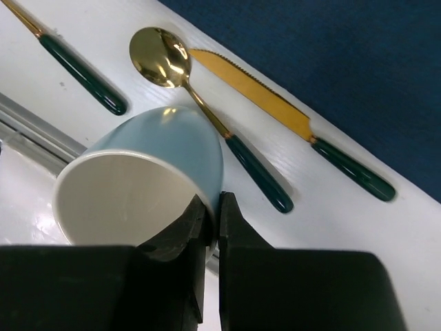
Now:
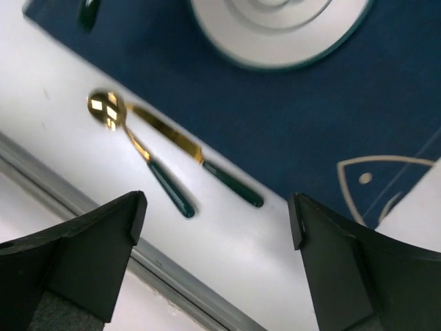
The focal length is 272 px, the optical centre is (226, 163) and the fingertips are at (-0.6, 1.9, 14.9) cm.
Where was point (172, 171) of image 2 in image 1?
[261, 151]
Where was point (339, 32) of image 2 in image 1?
out of view
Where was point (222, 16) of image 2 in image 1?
out of view
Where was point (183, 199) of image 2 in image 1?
[278, 189]
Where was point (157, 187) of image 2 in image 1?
[241, 173]
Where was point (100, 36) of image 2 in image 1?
out of view
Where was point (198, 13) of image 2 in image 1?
out of view
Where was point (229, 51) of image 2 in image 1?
out of view
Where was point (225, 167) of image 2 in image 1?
[342, 146]
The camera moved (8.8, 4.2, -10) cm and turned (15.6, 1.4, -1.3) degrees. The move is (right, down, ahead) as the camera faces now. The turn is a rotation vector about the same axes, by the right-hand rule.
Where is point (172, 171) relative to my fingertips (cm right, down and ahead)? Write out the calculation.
Match in image 1: (261, 151)
Lens distortion: small
With the camera's turn undone = (261, 151) rotated by (-15.6, -1.4, 1.3) degrees = (254, 227)
Disparity in x = 254 - 172 = 82 px
Pixels from centre = 254 - 226 = 28 px
Depth = (focal length * move right - pixels from centre * move ahead) / disparity = (272 * 8.8 - 28 * (-10)) / 82 = (2393.6 - (-280)) / 82 = 2673.6 / 82 = 32.6 cm
Right of the camera = (x - centre x) * depth / focal length = (172 - 226) * 32.6 / 272 = -6.5 cm
Down from the camera = (y - centre y) * depth / focal length = (171 - 163) * 32.6 / 272 = 1.0 cm
Offset = (right, down, depth) - fingertips = (-6.5, 1.0, 32.6) - (-0.6, 1.9, 14.9) = (-5.9, -0.9, 17.7) cm
Is that point where the fingertips would close? no
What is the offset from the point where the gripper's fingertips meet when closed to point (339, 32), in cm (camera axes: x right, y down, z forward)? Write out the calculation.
Match in image 1: out of view, so can't triangulate
Depth by eye: about 25.4 cm
Right of the camera: about 10.7 cm
Down from the camera: about -12.4 cm
Offset = (right, down, depth) - fingertips = (10.7, -12.4, 25.4) - (-0.6, 1.9, 14.9) = (11.3, -14.3, 10.5) cm
Is that point where the fingertips would close? no
